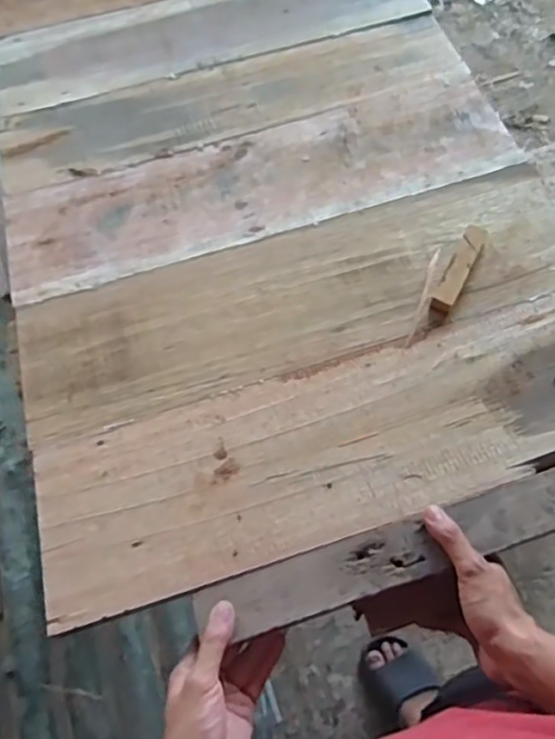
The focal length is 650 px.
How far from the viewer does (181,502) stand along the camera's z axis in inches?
26.73

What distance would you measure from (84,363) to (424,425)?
1.253 feet

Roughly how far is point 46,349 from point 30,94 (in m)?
0.422

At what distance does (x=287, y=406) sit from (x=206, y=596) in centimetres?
19.8

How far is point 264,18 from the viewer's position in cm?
96.3

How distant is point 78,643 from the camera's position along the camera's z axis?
1.252 meters

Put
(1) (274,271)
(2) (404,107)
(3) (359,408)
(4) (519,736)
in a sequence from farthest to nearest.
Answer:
1. (2) (404,107)
2. (1) (274,271)
3. (3) (359,408)
4. (4) (519,736)

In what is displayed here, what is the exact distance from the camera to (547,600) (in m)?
1.434

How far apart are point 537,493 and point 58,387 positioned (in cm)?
51.5

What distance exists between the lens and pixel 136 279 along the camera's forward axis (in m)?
0.788

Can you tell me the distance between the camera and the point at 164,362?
750 millimetres

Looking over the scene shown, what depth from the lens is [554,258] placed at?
741 millimetres

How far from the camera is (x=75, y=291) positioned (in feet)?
2.589

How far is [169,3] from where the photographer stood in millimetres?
1001

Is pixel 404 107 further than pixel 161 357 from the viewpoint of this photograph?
Yes

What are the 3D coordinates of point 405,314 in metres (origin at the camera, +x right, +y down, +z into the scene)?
(0.149, -0.064, 0.737)

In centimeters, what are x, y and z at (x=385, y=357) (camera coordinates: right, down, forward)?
(12.1, -1.5, 71.7)

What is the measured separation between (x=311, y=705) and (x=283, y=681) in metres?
0.070

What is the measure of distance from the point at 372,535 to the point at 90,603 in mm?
270

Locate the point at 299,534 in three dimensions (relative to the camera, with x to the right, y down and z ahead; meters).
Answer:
(0.023, 0.156, 0.651)

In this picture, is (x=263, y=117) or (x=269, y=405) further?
(x=263, y=117)

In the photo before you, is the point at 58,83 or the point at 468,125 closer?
the point at 468,125

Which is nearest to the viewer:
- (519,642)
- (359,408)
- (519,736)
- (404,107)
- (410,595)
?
(519,736)
